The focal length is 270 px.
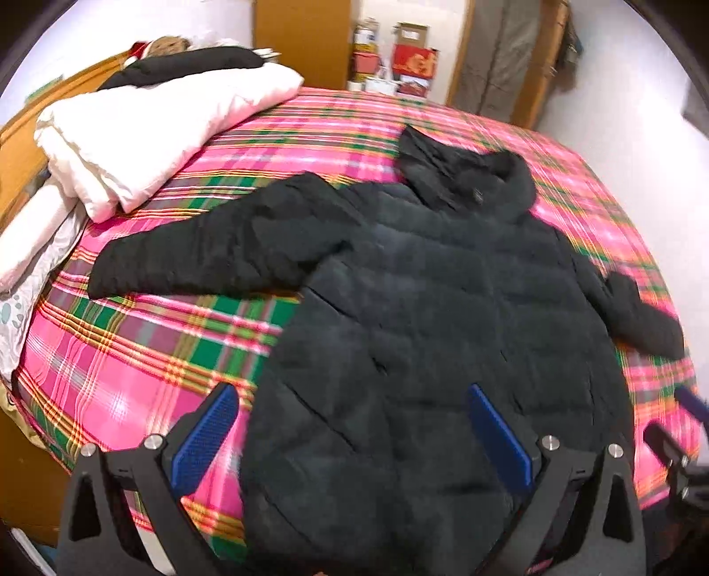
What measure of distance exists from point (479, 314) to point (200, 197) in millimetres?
503

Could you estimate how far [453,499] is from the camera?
17.9cm

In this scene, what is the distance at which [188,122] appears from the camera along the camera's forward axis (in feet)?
1.47

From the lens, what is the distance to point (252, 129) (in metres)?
0.64

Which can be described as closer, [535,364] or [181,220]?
[535,364]

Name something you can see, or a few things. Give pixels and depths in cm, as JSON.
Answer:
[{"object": "folded white duvet", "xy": [146, 132], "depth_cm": 36.8}, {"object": "pink plaid bedspread", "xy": [146, 354], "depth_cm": 25.4}, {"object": "black puffer jacket", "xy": [421, 310], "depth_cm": 28.2}]

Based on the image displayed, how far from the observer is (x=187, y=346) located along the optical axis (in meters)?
0.27

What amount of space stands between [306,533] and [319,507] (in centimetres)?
2.5

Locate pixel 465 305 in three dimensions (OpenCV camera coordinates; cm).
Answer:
(13.2, 0.3, 29.2)

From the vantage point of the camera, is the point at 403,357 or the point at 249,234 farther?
the point at 249,234

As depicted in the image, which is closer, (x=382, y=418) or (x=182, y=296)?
(x=382, y=418)

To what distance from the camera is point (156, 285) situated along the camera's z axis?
30.2 centimetres

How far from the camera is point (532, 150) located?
2.415 feet

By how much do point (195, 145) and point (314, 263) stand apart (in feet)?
1.64

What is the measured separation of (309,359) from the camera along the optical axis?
239 mm

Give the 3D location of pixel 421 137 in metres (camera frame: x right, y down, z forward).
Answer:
(0.159, -0.369, 0.509)

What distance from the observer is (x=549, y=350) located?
261 mm

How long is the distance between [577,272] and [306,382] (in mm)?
454
